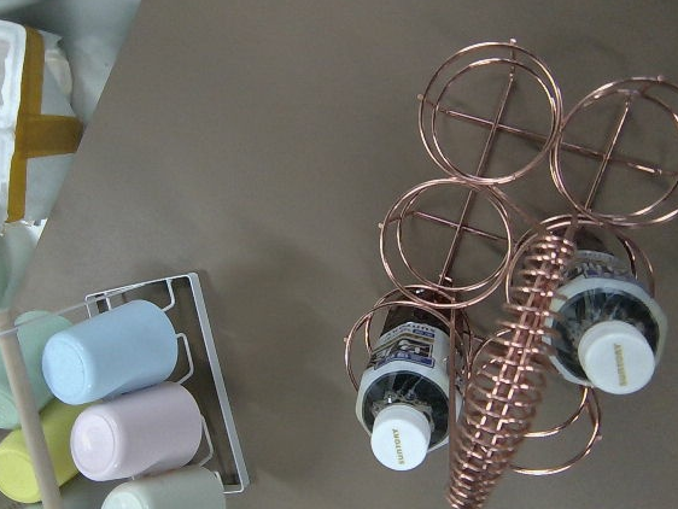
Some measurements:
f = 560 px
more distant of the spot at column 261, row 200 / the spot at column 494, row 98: spot at column 261, row 200
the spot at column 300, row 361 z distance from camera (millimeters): 539
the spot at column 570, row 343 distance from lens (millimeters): 286
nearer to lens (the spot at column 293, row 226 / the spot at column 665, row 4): spot at column 665, row 4
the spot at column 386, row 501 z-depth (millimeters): 535
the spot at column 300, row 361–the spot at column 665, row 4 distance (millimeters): 419
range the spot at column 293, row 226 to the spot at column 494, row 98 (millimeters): 206
